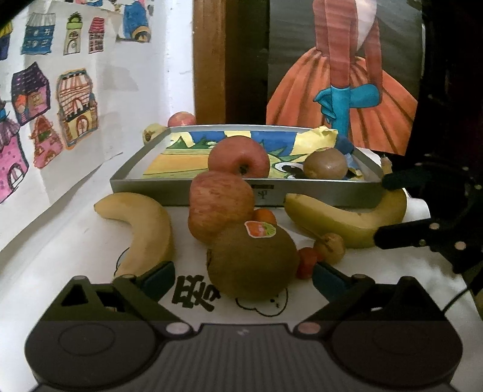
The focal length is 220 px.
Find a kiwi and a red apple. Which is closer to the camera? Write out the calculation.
Kiwi: at (245, 267), depth ≈ 13.5 cm
Red apple: at (238, 155), depth ≈ 23.1 cm
Depths: 13.5 < 23.1
Answer: kiwi
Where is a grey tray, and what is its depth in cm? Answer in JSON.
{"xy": [347, 194], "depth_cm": 23.8}
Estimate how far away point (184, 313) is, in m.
0.145
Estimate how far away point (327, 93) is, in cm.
64.9
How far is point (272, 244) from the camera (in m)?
0.142
